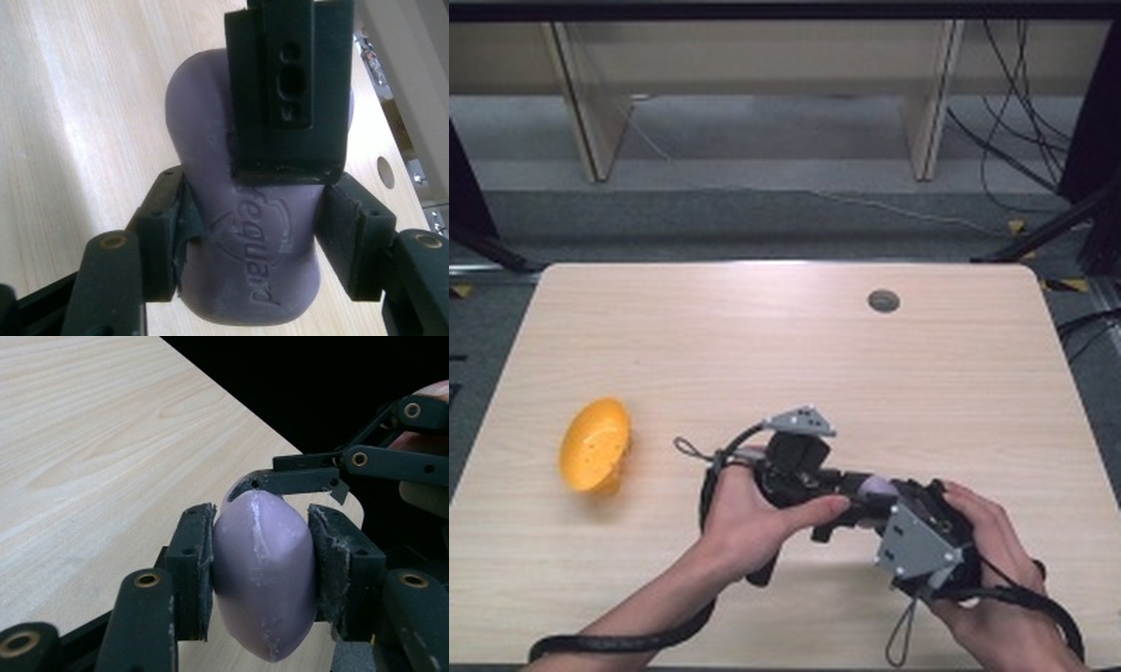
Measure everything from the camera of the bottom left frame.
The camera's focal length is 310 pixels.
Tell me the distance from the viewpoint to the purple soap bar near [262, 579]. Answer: 8.0 cm
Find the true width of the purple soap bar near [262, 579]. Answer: 2.8 cm
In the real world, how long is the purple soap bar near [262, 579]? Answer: 4.8 cm
